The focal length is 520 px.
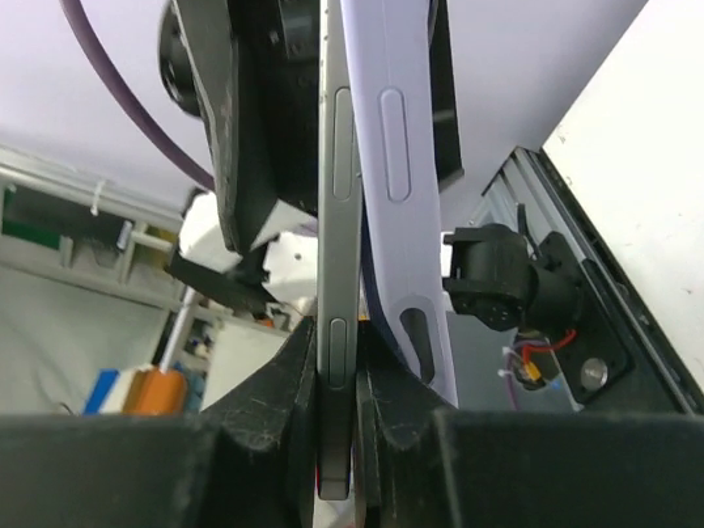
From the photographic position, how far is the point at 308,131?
8.05 inches

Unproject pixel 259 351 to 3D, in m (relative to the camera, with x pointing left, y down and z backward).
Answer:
(0.540, 0.512, -3.014)

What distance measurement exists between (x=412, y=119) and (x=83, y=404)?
3214 mm

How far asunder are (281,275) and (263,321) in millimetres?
2668

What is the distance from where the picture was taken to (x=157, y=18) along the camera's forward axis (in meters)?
0.606

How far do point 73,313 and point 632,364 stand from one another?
318.8 centimetres

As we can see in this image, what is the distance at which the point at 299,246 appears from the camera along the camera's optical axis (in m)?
0.531

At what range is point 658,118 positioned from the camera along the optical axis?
502 mm

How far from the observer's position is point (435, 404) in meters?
0.085

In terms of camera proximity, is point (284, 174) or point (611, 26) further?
point (611, 26)

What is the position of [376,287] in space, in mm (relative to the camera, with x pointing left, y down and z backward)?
(-5, 5, -103)

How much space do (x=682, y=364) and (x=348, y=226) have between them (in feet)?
1.353

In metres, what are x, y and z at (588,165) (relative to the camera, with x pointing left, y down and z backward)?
(-0.268, -0.111, -0.583)

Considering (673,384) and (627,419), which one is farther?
(673,384)

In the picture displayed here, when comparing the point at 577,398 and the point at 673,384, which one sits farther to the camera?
the point at 577,398

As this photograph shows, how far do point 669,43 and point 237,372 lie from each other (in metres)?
2.691

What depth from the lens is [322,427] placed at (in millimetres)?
105

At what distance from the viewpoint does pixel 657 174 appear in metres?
0.483

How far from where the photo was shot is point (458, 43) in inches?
25.41

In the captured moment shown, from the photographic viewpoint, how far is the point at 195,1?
0.175 m

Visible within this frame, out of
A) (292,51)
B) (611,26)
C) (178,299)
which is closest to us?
(292,51)

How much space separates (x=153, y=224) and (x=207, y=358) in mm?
2329

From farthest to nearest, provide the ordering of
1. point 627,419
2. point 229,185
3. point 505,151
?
point 505,151, point 229,185, point 627,419
